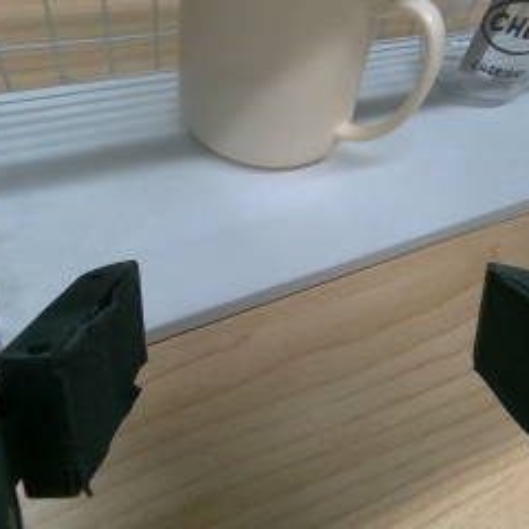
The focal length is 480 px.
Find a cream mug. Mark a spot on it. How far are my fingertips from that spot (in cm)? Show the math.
Where the fingertips would meet: pixel (303, 296), depth ~ 11.4 cm
Cream mug: pixel (274, 51), depth ~ 17.7 cm
Ahead = object depth - fingertip depth = 17.7 - 11.4 = 6.3 cm
Right of the fingertips ~ -0.5 cm
Down from the fingertips ~ -8.7 cm
Total distance = sqrt(ahead**2 + right**2 + down**2) = sqrt(6.3**2 + (-0.5)**2 + (-8.7)**2) = 10.8 cm
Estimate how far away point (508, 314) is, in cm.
8.9
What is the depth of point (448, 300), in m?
0.210
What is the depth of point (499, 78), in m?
0.265
